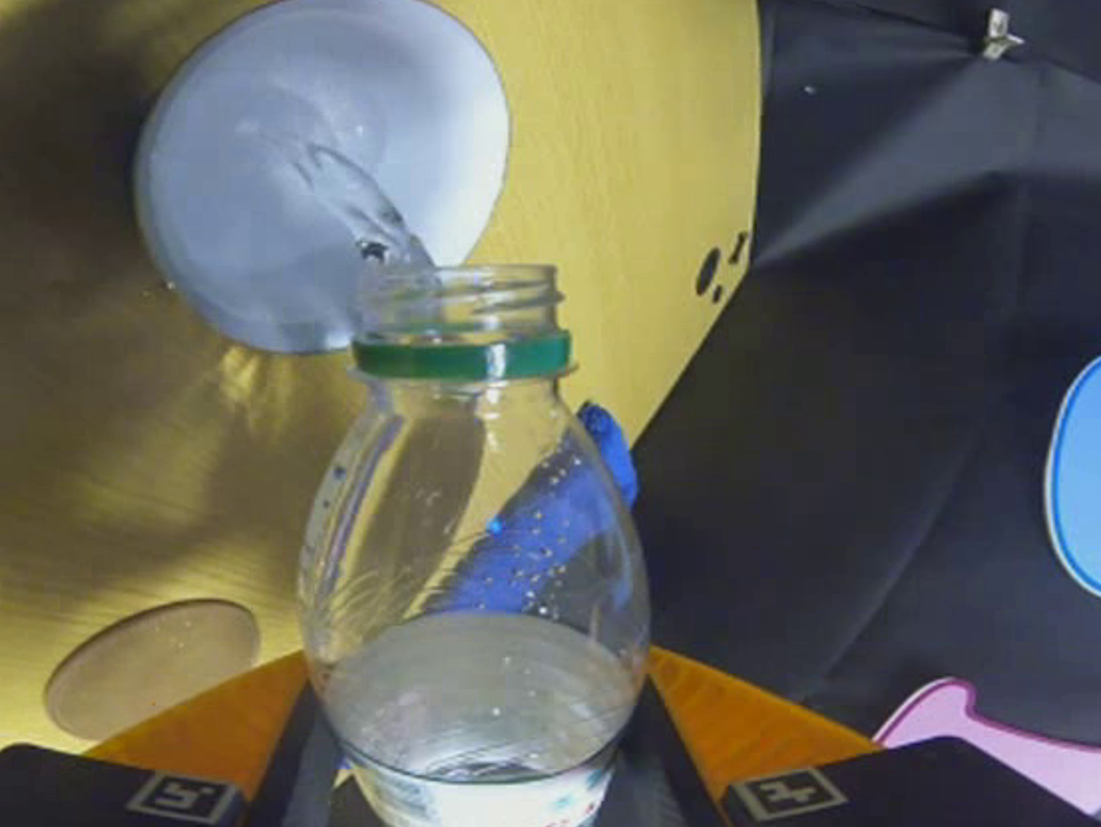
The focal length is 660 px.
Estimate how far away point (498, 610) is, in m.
0.10
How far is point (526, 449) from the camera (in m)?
0.10
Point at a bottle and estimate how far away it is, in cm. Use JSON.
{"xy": [468, 568], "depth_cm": 9.5}
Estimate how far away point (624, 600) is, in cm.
10.5
